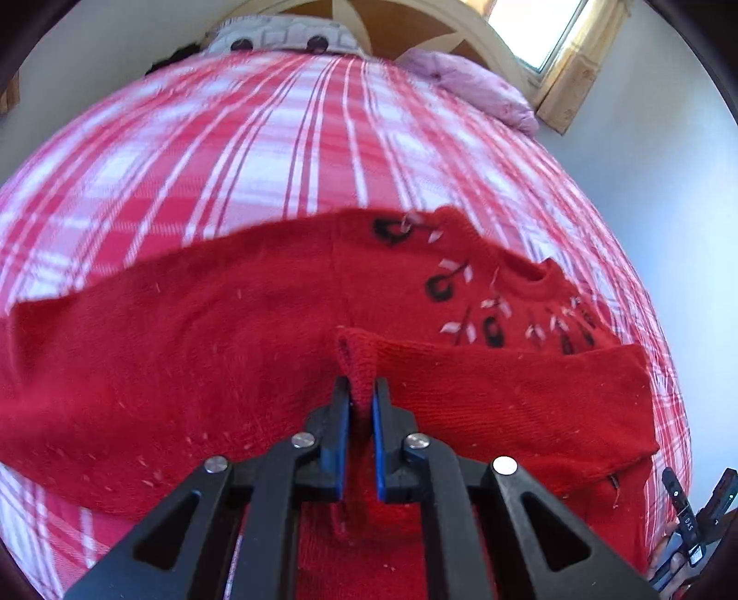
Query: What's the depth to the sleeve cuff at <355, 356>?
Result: Looks like 128 millimeters.
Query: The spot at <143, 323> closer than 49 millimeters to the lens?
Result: no
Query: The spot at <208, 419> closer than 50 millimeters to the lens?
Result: no
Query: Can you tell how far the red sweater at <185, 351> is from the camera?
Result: I'd say 121 millimeters.
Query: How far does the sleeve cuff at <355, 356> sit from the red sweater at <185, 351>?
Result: About 86 millimeters.
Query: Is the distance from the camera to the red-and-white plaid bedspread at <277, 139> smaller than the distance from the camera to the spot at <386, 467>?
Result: no
